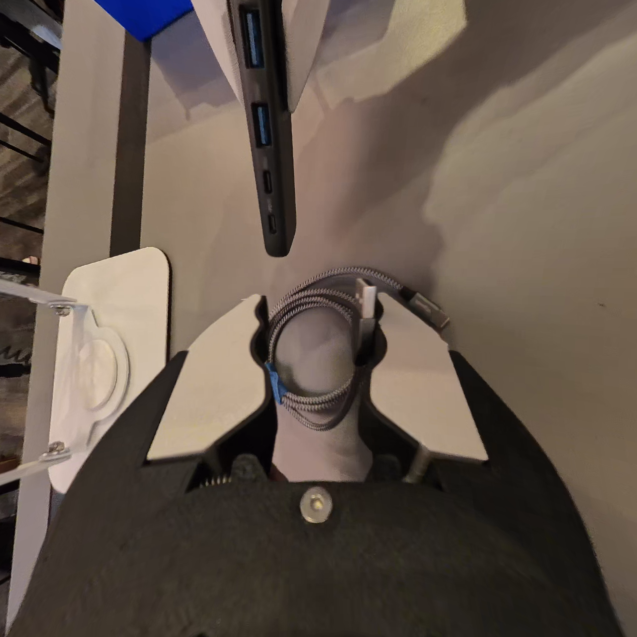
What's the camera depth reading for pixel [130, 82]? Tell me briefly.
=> 29.4 centimeters from the camera.
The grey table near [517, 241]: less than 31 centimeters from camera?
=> yep
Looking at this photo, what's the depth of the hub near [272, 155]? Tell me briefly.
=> It's roughly 10.1 centimeters from the lens.
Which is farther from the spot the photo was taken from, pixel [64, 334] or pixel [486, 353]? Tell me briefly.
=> Pixel [64, 334] is farther.
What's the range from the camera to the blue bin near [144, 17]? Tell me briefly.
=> The depth is 26.6 centimeters.
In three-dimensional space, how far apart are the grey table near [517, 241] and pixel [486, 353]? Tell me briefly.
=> roughly 6.0 centimeters
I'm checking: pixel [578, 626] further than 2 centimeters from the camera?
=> yep
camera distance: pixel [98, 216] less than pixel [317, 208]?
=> nope
